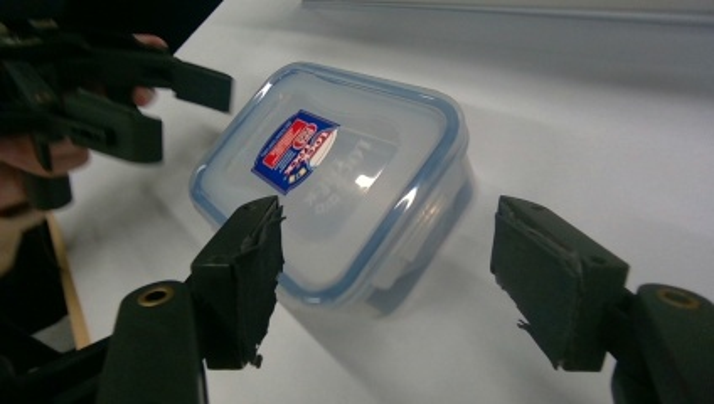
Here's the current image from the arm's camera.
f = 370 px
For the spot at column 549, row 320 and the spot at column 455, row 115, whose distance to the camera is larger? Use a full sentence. Comparing the spot at column 549, row 320 with the spot at column 455, row 115, the object at greater depth is the spot at column 455, row 115.
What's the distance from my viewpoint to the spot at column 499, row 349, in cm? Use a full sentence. The spot at column 499, row 349 has a depth from the camera of 13.4 centimetres.
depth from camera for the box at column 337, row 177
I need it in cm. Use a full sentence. The distance from the camera to the box at column 337, row 177 is 14.0 centimetres.
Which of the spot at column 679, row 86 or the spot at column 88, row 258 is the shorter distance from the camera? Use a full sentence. Weighing the spot at column 679, row 86 against the spot at column 88, row 258 for camera distance, the nearer is the spot at column 679, row 86.
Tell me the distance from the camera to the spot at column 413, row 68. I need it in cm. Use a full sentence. The distance between the camera and the spot at column 413, row 68 comes out to 22.8 centimetres.
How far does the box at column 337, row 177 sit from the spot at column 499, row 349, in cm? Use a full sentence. As the crow flies, the spot at column 499, row 349 to the box at column 337, row 177 is 8.8 centimetres.
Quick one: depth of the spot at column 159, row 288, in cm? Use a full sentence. From where the picture was taken, the spot at column 159, row 288 is about 7.1 centimetres away.
